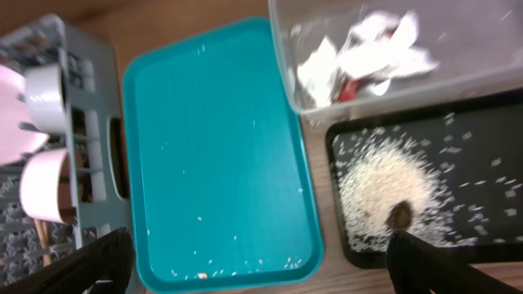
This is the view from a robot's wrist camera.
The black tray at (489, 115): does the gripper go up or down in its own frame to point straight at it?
down
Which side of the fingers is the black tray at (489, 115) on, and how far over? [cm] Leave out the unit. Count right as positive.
+29.2
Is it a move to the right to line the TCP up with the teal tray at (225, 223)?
no
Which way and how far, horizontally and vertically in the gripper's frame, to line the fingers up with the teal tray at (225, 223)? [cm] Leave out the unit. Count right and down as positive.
-5.4, +21.1
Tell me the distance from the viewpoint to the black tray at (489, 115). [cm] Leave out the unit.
33.6
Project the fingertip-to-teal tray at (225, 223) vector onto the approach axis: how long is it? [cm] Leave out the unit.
25.4
